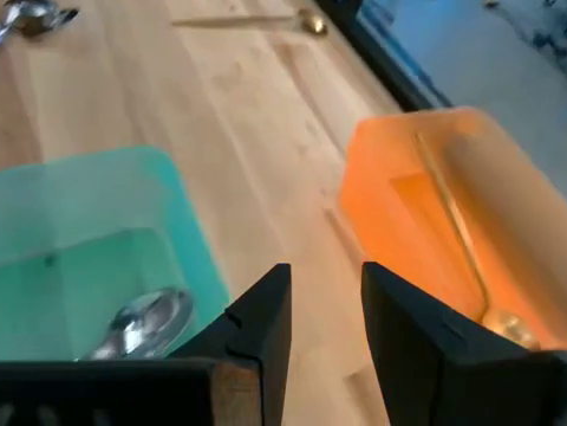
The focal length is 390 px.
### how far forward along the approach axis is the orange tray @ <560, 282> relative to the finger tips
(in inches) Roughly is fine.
That'd be 5 in.

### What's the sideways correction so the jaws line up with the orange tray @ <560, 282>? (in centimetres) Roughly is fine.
About 17 cm to the right, I think.

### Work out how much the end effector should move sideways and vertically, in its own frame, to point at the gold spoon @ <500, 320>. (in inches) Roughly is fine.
Go 5 in to the right and 4 in down.

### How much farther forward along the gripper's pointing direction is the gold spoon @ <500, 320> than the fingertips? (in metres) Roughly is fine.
Roughly 0.12 m.

